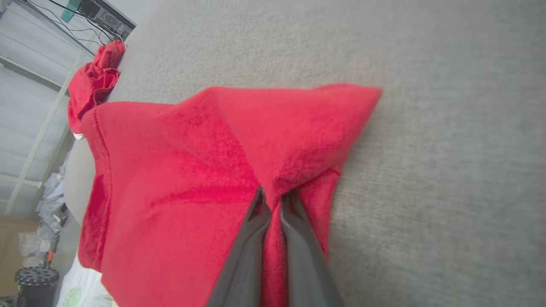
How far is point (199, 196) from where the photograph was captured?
0.115 m

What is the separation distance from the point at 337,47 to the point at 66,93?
2689 millimetres

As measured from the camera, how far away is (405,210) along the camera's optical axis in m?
0.070

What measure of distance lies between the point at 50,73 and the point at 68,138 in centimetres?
57.6

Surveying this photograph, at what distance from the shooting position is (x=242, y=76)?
0.461 ft

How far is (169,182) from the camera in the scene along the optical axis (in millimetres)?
122

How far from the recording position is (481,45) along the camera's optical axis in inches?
2.77

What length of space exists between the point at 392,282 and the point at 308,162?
4.9 centimetres

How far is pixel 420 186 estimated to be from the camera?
0.070m

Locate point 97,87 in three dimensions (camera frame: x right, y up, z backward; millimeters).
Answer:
(-300, 143, -351)

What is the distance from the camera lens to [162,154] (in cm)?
13.2

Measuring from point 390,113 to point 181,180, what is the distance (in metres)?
0.108

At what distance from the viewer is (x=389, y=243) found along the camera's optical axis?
0.233 feet

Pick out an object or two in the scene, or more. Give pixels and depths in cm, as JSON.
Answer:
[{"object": "garment", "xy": [184, 179], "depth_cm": 11.9}]

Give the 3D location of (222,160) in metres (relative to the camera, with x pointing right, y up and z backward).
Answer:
(-0.026, 0.005, -0.108)

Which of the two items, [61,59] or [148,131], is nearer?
[148,131]

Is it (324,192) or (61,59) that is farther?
(61,59)

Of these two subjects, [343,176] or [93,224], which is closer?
[343,176]
